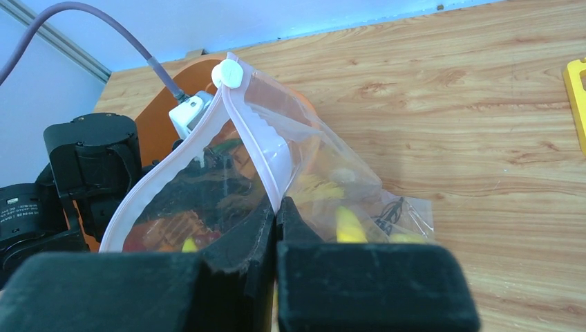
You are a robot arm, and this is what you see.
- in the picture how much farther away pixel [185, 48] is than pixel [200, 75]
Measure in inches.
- 11 inches
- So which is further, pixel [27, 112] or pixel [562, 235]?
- pixel [27, 112]
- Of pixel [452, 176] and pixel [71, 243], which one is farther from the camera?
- pixel [452, 176]
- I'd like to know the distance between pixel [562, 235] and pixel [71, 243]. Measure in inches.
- 19 inches
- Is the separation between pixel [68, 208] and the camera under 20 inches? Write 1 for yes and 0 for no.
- 1
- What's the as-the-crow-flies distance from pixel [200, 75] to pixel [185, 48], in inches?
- 13 inches
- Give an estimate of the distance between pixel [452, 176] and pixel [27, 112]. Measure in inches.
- 36 inches
